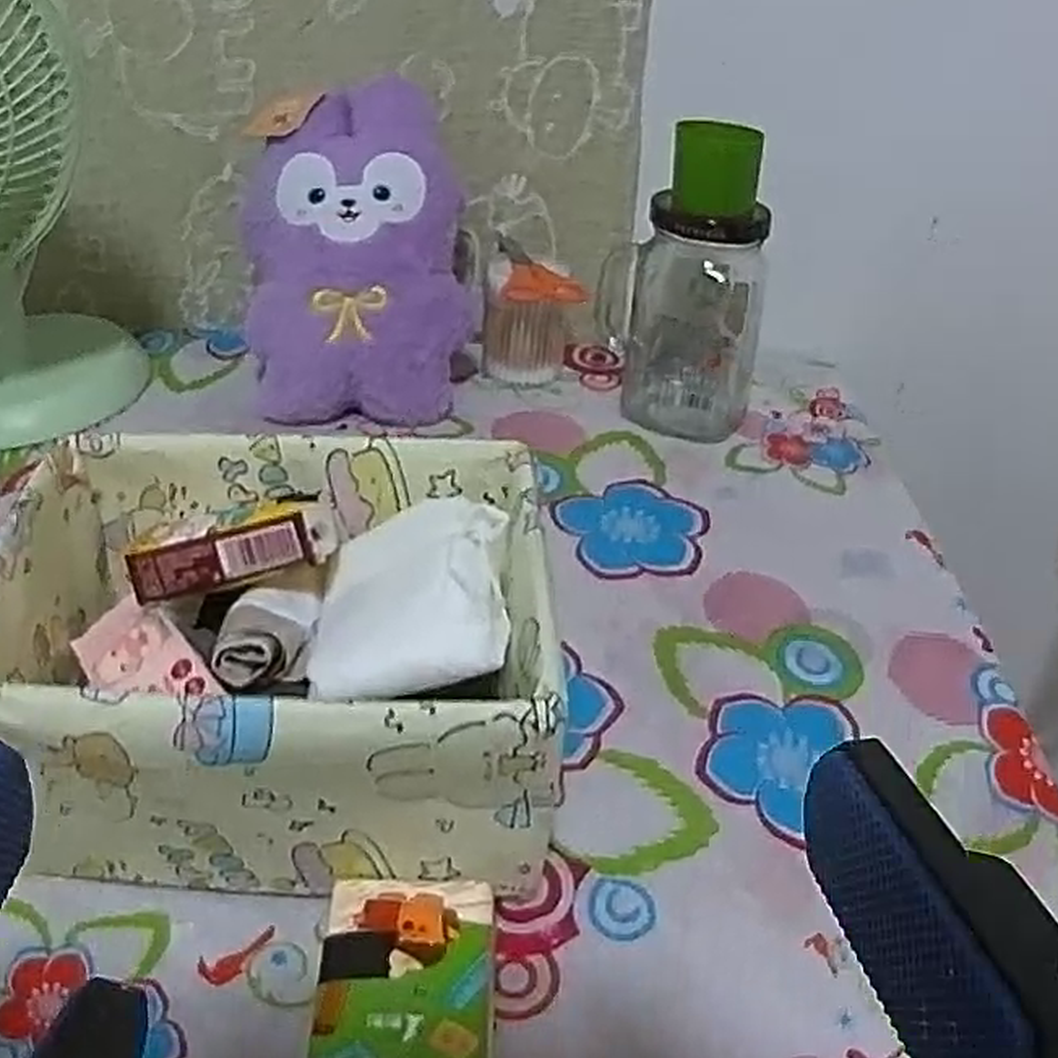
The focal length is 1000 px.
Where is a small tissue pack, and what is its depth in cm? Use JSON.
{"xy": [401, 998], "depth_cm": 26.8}
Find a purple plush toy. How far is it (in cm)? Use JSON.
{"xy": [352, 266], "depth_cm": 58.5}
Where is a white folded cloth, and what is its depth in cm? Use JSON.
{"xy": [417, 609], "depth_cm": 34.1}
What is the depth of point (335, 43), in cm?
63.0
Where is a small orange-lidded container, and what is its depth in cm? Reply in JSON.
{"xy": [531, 323], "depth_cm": 63.8}
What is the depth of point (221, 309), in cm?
73.6
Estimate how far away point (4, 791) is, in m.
0.10
